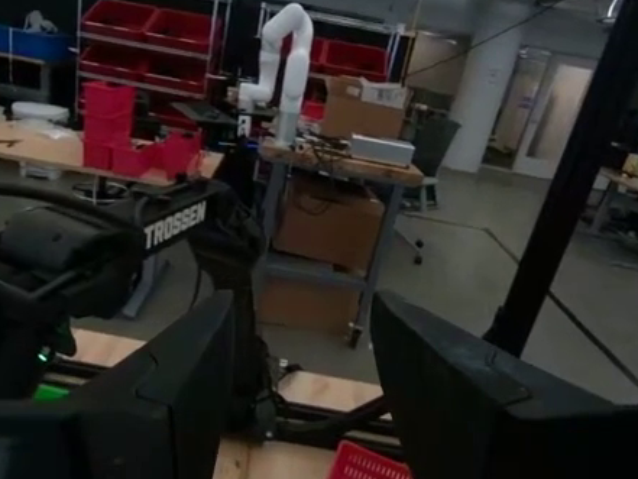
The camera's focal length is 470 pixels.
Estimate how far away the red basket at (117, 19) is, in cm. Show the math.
Actual size ≈ 56.7 cm
Edge pixels: (85, 13), (148, 24)
Size in pixels = √((148 − 85)² + (24 − 13)²) = 64 px
Depth = focal length × actual size / size in pixels = 470 × 56.7 / 64 = 416.4 cm
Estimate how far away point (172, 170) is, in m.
2.323
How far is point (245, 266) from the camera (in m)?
0.536
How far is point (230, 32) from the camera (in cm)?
452.0
